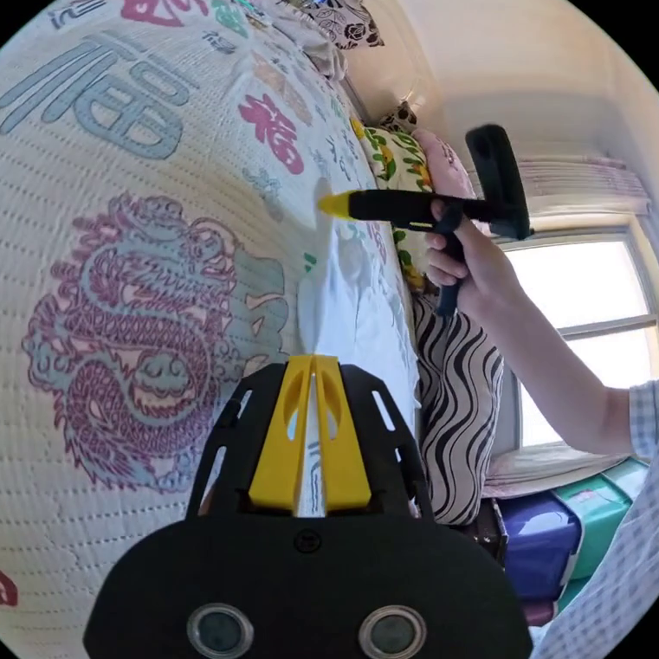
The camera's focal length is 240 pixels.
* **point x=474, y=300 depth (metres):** 0.229
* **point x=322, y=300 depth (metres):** 0.284
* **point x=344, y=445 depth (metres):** 0.074
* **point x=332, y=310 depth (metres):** 0.304
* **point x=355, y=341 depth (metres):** 0.359
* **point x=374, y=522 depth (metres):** 0.046
